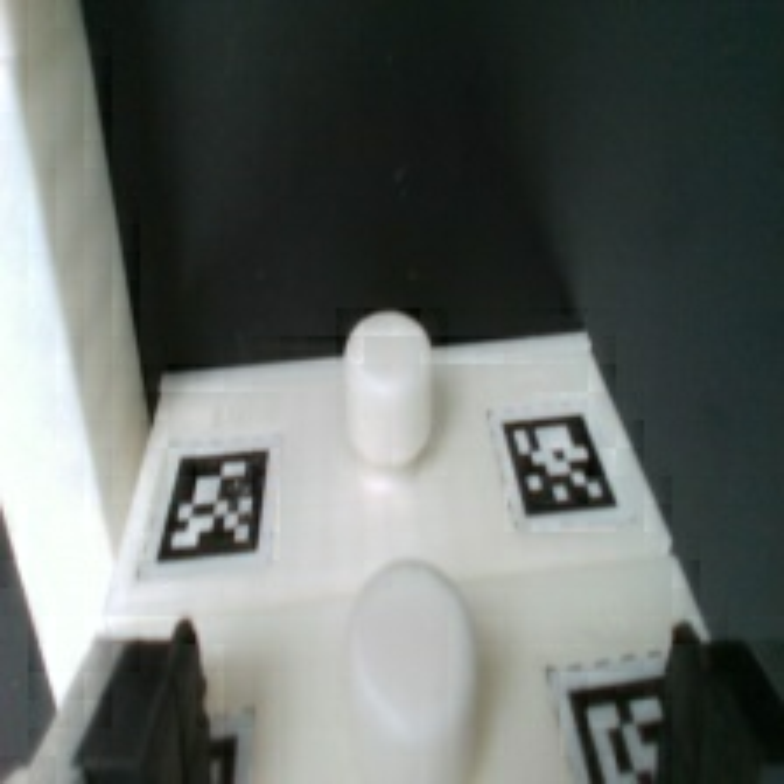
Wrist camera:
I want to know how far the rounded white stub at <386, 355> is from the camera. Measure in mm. 116 millimetres
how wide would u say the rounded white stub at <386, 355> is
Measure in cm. 1.7 centimetres
